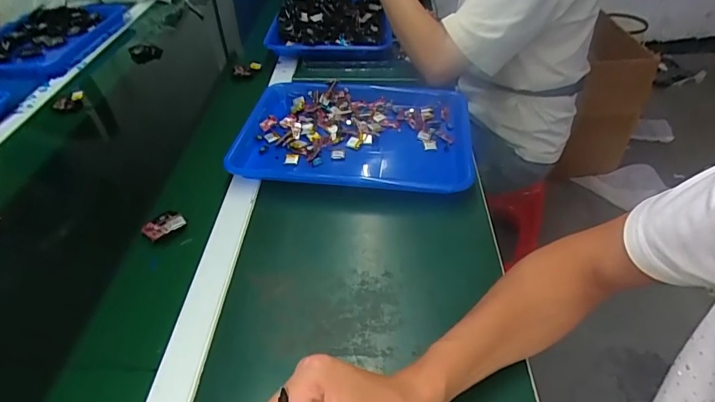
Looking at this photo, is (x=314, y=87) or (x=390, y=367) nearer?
(x=390, y=367)

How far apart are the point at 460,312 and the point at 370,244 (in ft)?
0.414

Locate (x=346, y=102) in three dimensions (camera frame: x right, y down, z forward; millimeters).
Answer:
(-19, -161, 714)

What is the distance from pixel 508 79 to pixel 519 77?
0.023 meters

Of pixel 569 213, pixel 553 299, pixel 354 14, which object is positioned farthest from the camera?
pixel 569 213

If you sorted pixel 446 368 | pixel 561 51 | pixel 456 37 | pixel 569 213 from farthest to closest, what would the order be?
pixel 569 213, pixel 561 51, pixel 456 37, pixel 446 368

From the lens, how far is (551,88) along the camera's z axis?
2.830 ft

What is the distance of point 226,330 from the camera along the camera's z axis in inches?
16.80

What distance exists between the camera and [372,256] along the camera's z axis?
0.494m

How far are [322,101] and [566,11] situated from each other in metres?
0.449

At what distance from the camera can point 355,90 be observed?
2.405ft

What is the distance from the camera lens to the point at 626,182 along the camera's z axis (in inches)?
63.77

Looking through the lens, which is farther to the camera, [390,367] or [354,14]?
[354,14]

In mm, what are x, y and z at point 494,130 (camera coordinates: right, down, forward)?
(294, -151, 933)

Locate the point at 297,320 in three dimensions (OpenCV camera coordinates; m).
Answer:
(-0.060, 0.120, 0.437)

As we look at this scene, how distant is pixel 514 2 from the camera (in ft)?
2.279

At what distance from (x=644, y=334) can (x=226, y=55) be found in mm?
1659

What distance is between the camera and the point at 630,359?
3.677 feet

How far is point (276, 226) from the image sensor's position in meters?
0.524

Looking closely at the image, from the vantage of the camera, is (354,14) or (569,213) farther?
(569,213)

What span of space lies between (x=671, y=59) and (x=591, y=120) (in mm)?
1200

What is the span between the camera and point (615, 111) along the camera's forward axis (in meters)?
1.446

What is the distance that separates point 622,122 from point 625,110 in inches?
1.74
